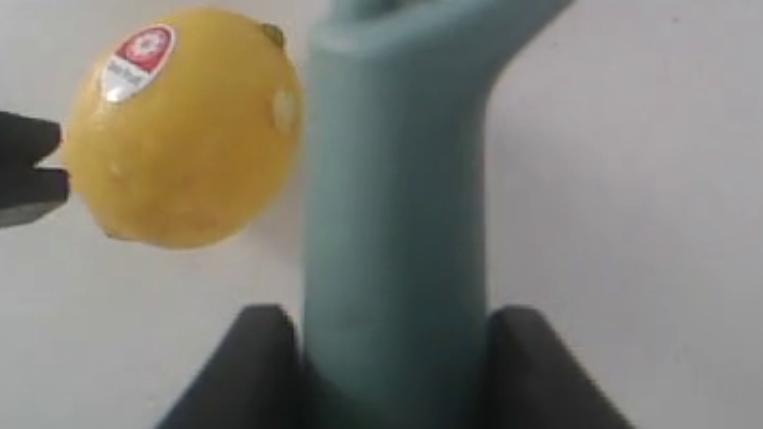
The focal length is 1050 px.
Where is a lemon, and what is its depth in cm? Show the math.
Location: (185, 125)
Opposite edges: (162, 245), (204, 6)
Apparent size = sqrt((204 - 162)^2 + (245 - 6)^2) = 243 px
True size ≈ 6.1 cm
Depth = focal length * true size / apparent size = 1050 * 6.1 / 243 = 26.4 cm
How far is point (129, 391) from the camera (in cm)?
31.1
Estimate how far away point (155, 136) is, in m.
0.250
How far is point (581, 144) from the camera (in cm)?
29.2
